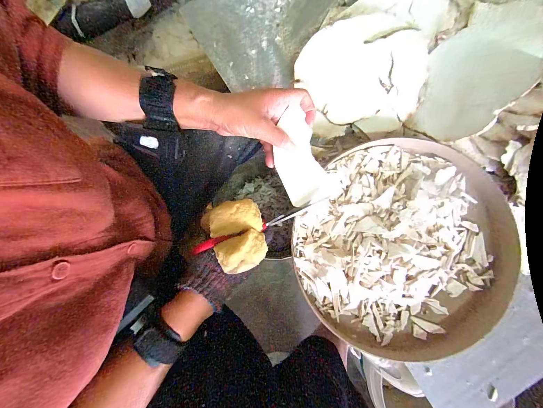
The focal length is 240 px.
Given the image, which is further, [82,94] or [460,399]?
[460,399]

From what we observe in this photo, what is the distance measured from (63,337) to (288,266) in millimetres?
743

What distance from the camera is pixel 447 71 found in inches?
12.89

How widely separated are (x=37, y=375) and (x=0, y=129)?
0.530ft

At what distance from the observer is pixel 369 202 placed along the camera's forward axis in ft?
1.167

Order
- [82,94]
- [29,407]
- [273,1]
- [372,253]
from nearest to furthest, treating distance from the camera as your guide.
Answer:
1. [29,407]
2. [82,94]
3. [372,253]
4. [273,1]

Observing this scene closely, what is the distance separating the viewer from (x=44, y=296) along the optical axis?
17.6 cm

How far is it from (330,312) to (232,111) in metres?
0.308

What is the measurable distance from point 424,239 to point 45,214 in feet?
1.391

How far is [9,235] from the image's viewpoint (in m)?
0.163

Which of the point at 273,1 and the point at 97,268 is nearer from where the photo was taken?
the point at 97,268

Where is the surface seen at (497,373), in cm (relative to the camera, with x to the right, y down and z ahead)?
(33.0, 24.7, 34.8)

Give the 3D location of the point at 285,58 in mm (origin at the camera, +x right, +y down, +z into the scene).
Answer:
(25, -256, 419)

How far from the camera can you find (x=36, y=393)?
0.153m

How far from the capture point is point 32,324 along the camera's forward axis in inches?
6.47

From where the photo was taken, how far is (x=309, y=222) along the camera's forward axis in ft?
1.186

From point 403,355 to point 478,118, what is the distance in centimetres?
32.7

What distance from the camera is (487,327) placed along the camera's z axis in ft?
1.040

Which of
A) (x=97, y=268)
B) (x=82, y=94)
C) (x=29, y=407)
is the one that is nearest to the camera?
(x=29, y=407)

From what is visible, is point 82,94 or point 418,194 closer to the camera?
point 82,94

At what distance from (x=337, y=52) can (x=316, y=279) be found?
0.343 meters

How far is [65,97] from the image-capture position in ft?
0.840

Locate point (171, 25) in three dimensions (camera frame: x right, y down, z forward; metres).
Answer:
(-0.338, -0.605, 0.809)
